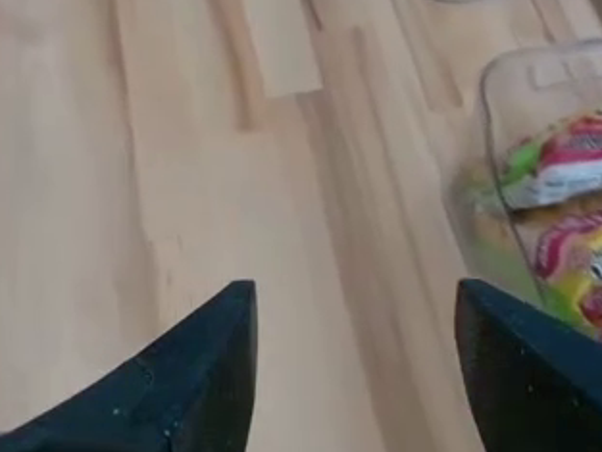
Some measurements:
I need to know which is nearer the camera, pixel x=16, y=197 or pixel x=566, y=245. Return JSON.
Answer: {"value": "pixel x=566, y=245"}
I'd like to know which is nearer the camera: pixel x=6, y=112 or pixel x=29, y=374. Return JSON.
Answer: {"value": "pixel x=29, y=374"}
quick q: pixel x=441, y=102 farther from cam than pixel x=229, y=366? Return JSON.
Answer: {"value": true}
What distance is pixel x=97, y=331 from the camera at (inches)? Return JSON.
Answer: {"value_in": 14.1}
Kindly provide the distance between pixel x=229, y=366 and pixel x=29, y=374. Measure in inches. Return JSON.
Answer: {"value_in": 12.1}
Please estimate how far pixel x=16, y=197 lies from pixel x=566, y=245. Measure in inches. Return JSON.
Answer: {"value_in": 12.7}
